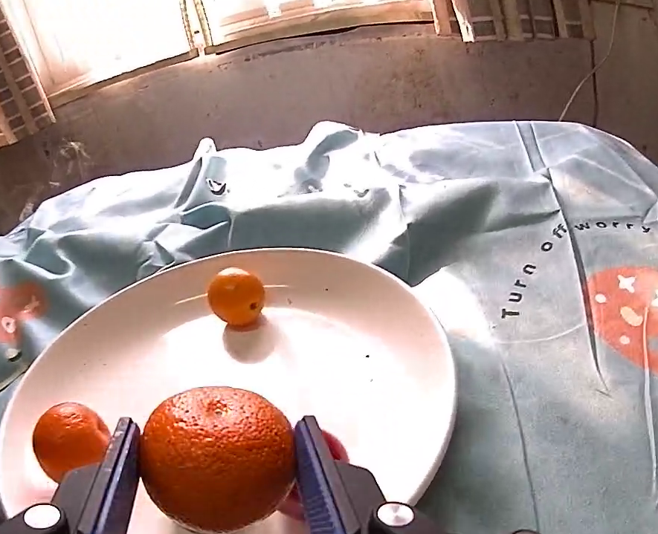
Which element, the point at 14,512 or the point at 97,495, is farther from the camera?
the point at 14,512

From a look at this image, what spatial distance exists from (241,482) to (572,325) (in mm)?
227

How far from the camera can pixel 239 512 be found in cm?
9.8

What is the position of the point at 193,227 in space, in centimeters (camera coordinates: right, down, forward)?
(-12.8, -3.9, 42.4)

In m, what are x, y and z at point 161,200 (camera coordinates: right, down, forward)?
(-0.209, -0.087, 0.550)

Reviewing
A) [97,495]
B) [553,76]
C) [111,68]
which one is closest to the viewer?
[97,495]

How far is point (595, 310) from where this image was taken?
25.3cm

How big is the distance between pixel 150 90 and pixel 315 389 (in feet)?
3.363

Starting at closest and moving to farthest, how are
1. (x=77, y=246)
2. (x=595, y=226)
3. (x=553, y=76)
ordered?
(x=595, y=226), (x=77, y=246), (x=553, y=76)

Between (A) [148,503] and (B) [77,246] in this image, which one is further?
(B) [77,246]

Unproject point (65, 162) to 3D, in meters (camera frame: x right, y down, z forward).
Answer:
(-0.667, -0.292, 1.026)

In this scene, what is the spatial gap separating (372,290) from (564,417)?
14.0 cm

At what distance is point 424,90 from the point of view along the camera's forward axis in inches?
38.67

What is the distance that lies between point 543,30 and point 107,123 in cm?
106.3

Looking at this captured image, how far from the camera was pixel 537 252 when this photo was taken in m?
0.312

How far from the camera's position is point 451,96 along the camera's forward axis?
980 mm

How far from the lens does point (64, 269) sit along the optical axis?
37.8 cm

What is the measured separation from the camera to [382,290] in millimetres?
279

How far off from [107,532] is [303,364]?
0.654ft

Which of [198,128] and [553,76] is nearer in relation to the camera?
[553,76]

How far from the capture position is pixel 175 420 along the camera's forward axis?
10.6cm

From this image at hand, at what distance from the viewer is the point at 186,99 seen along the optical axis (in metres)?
1.036

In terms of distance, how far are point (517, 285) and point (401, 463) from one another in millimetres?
164
